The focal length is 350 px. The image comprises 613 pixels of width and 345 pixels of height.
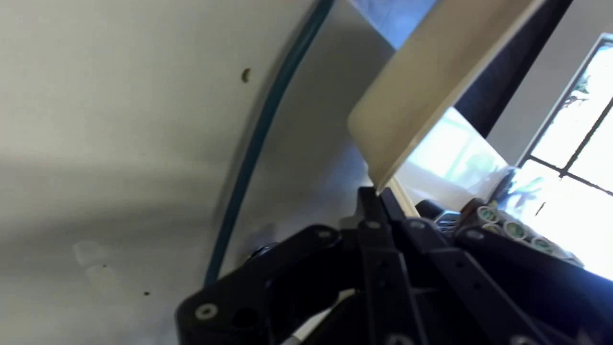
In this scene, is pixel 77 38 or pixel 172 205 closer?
pixel 77 38

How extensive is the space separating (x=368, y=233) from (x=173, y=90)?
0.115 meters

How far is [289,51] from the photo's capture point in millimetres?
207

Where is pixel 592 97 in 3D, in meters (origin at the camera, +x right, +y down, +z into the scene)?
(2.769, -0.753, 3.435)

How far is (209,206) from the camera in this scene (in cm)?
22.3

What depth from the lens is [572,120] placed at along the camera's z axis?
139.51 inches

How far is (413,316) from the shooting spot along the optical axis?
7.5cm

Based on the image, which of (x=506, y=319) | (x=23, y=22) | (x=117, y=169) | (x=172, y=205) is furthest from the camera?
(x=172, y=205)

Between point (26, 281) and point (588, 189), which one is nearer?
point (26, 281)

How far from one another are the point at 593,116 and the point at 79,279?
4.392m

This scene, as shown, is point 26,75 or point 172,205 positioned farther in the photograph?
point 172,205

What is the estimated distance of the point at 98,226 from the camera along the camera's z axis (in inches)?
6.98

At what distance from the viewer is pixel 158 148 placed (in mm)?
179

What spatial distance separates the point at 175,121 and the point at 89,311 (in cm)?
12.0

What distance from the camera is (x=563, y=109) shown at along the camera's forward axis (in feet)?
11.784

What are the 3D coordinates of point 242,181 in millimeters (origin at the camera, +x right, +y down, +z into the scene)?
(-44, 5, 230)

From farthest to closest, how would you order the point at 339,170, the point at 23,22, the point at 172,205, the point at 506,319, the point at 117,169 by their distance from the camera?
the point at 339,170 → the point at 172,205 → the point at 117,169 → the point at 23,22 → the point at 506,319

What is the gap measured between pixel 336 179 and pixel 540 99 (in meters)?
3.927

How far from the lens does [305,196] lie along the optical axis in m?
0.295

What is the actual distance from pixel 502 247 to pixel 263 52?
0.150 meters

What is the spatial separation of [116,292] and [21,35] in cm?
14.5

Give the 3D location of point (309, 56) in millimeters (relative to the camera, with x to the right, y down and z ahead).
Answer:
(0, -73, 220)

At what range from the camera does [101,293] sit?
199 millimetres
